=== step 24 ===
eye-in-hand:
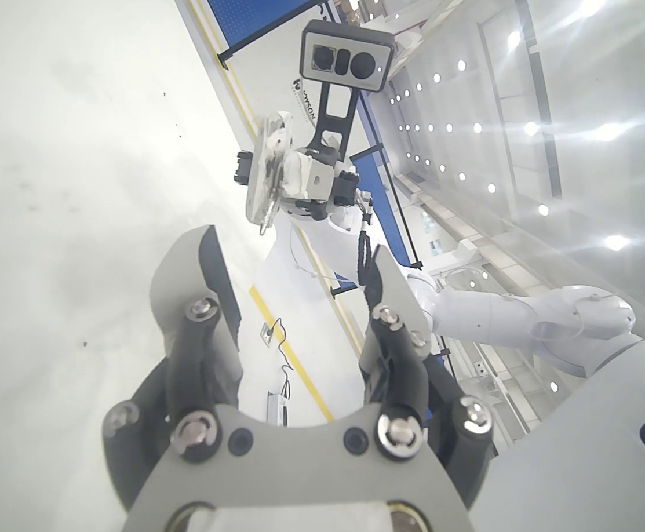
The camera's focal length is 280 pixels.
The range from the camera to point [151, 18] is 0.39m.
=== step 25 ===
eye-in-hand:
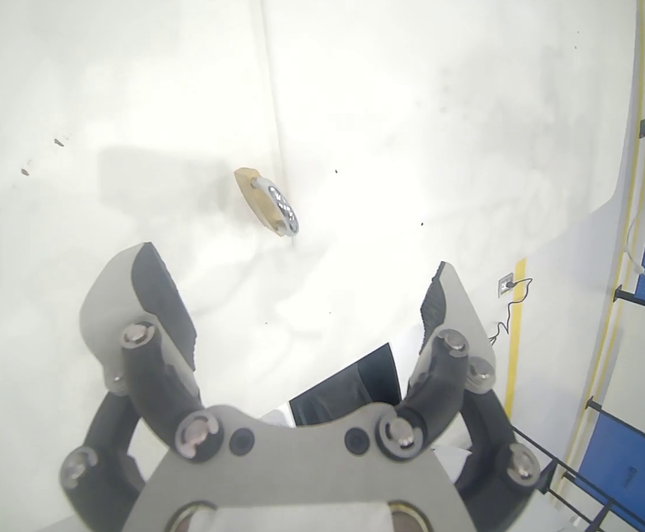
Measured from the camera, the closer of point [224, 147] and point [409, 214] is point [224, 147].
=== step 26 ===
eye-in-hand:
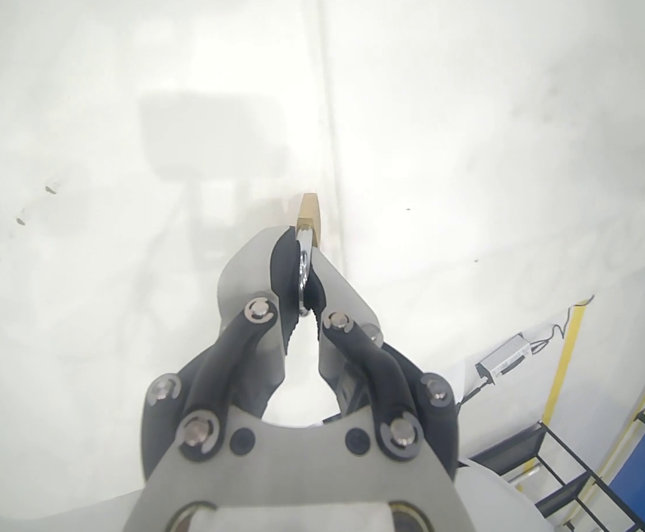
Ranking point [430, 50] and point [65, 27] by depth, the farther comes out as point [430, 50].
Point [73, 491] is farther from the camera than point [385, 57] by 0.07m.
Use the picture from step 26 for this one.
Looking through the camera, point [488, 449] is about 1.86m away.
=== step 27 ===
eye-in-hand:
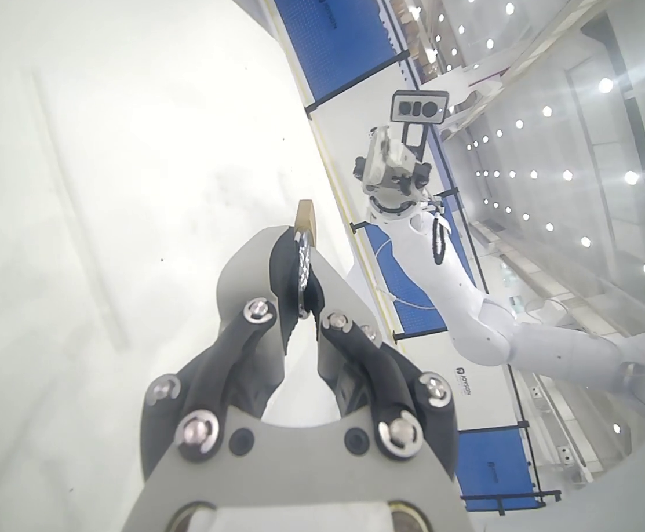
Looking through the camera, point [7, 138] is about 0.13m away.
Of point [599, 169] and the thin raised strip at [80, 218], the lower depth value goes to the thin raised strip at [80, 218].
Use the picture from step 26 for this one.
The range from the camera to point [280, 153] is 0.14m.
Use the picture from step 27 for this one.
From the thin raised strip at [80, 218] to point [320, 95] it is 3.22m.
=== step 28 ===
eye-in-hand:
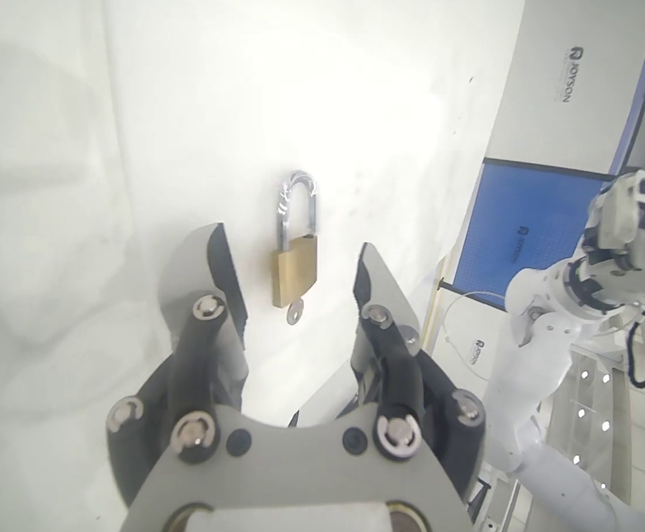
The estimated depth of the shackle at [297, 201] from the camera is 0.17m.
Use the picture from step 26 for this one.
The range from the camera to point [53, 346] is 0.15m.
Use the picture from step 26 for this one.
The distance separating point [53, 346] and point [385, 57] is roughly 0.25m.
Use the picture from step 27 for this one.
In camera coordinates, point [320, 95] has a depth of 2.84m.
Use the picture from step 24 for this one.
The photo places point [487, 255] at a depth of 6.16m.
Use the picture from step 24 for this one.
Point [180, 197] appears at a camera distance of 0.35m.
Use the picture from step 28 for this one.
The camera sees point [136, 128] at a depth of 0.09m.
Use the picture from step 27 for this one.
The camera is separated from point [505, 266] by 6.41m.
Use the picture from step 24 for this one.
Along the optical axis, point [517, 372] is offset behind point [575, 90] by 1.70m.
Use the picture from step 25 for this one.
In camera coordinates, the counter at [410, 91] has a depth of 0.22m.
